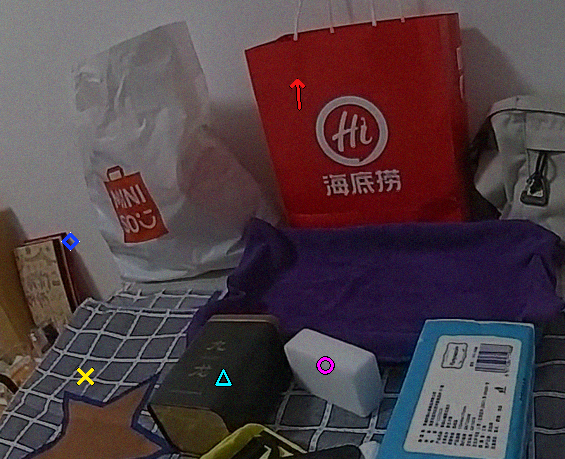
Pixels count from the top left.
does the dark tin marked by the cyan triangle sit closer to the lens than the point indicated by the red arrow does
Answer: yes
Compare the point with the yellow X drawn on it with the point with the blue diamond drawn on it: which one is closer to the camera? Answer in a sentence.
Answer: The point with the yellow X drawn on it sits closer.
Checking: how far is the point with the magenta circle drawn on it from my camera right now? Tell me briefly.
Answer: 41.3 centimeters.
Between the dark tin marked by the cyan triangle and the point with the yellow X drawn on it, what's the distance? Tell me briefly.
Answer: Estimated: 26.3 centimeters.
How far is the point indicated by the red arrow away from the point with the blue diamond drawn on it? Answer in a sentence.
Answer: My estimate is 65.7 centimeters.
